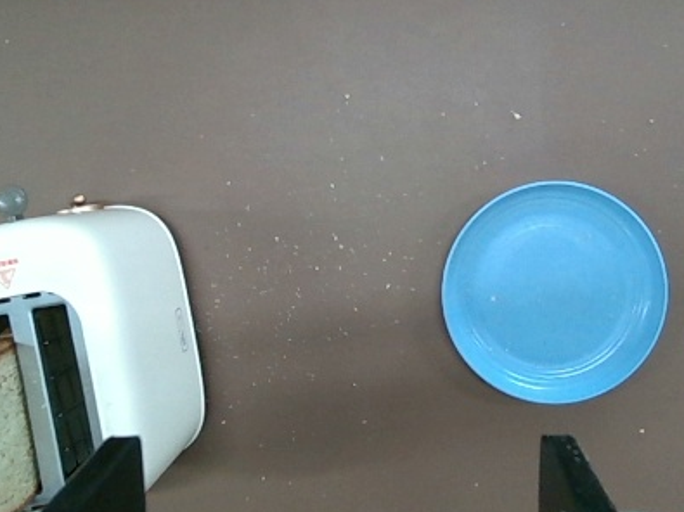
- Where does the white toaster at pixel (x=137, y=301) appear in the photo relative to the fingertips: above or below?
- above
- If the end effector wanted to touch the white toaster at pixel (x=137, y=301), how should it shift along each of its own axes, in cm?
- 17.7 centimeters to the left, 4.6 centimeters down and 33.4 centimeters forward
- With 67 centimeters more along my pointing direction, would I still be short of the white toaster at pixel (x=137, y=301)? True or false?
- false
